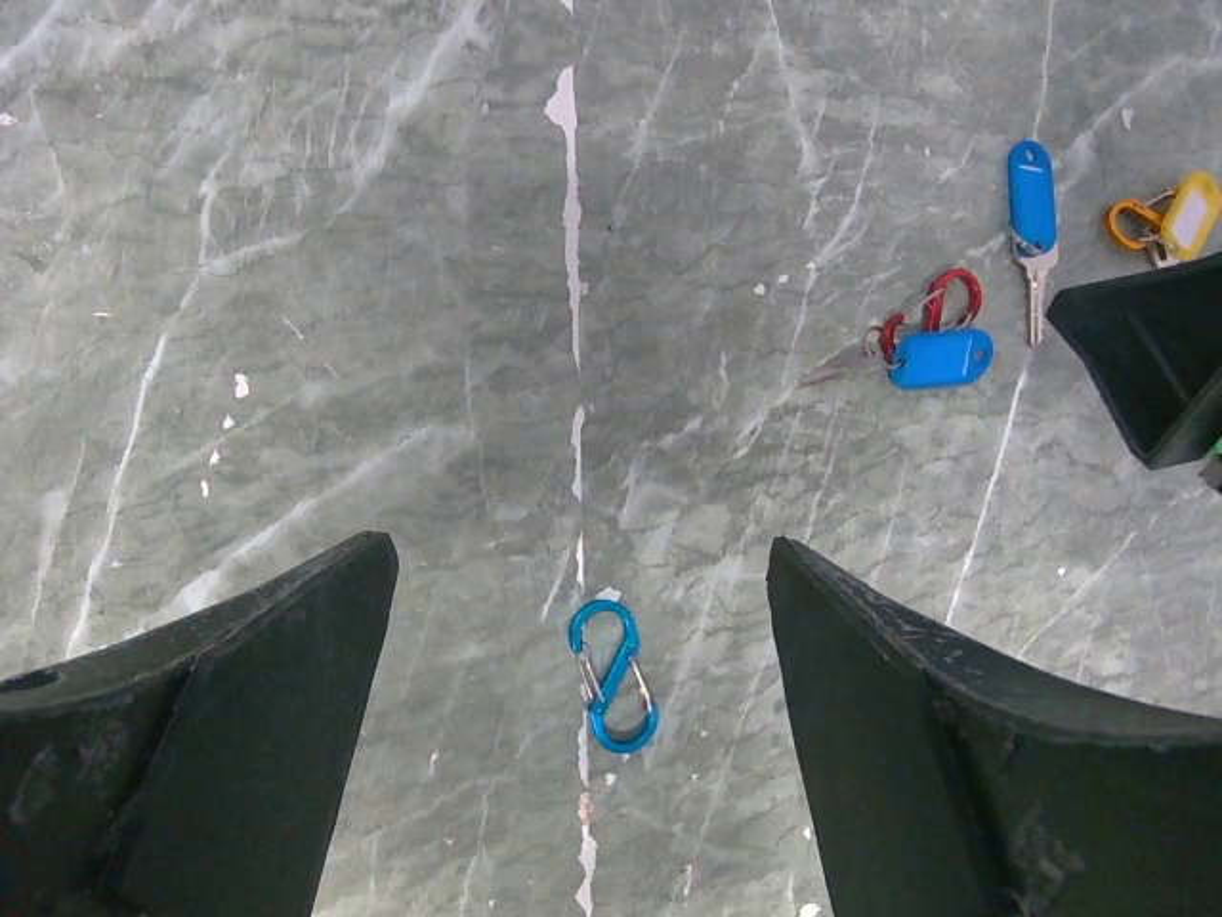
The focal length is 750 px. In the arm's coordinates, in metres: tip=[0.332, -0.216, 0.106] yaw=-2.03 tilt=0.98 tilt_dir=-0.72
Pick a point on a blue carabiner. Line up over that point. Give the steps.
Blue carabiner: at (600, 692)
Going straight down, the gripper lands at: (513, 539)
Gap right in the image ~ 0.029 m
Gap up in the image ~ -0.050 m
Image right, in the arm's axes = (cos(yaw), sin(yaw)) = (cos(-2.03), sin(-2.03)) = (-0.443, -0.896)
Image up, in the arm's axes = (-sin(yaw), cos(yaw)) = (0.896, -0.443)
Move = gap right * image right + gap up * image up = 0.029 * (-0.443, -0.896) + (-0.050) * (0.896, -0.443) = (-0.058, -0.004) m
Goal = tip + move = (0.332, -0.216) + (-0.058, -0.004) = (0.274, -0.220) m
Distance to move = sqrt((-0.058)**2 + (-0.004)**2) = 0.058 m
Already lined up (within 0.02 m)? 0.058 >= 0.02, so no
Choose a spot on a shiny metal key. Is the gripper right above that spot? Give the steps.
Shiny metal key: at (1037, 266)
Going straight down, the gripper lands at: (513, 539)
Gap right in the image ~ 0.221 m
Gap up in the image ~ 0.111 m
Image right, in the arm's axes = (cos(yaw), sin(yaw)) = (cos(-2.03), sin(-2.03)) = (-0.443, -0.896)
Image up, in the arm's axes = (-sin(yaw), cos(yaw)) = (0.896, -0.443)
Move = gap right * image right + gap up * image up = 0.221 * (-0.443, -0.896) + 0.111 * (0.896, -0.443) = (0.002, -0.247) m
Goal = tip + move = (0.332, -0.216) + (0.002, -0.247) = (0.334, -0.463) m
Distance to move = sqrt(0.002**2 + (-0.247)**2) = 0.247 m
Lined up (within 0.02 m)? 0.247 >= 0.02, so no
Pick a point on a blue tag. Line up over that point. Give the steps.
Blue tag: at (930, 358)
Going straight down, the gripper lands at: (513, 539)
Gap right in the image ~ 0.157 m
Gap up in the image ~ 0.066 m
Image right, in the arm's axes = (cos(yaw), sin(yaw)) = (cos(-2.03), sin(-2.03)) = (-0.443, -0.896)
Image up, in the arm's axes = (-sin(yaw), cos(yaw)) = (0.896, -0.443)
Move = gap right * image right + gap up * image up = 0.157 * (-0.443, -0.896) + 0.066 * (0.896, -0.443) = (-0.010, -0.170) m
Goal = tip + move = (0.332, -0.216) + (-0.010, -0.170) = (0.322, -0.386) m
Distance to move = sqrt((-0.010)**2 + (-0.170)**2) = 0.170 m
Already lined up (within 0.02 m)? 0.170 >= 0.02, so no
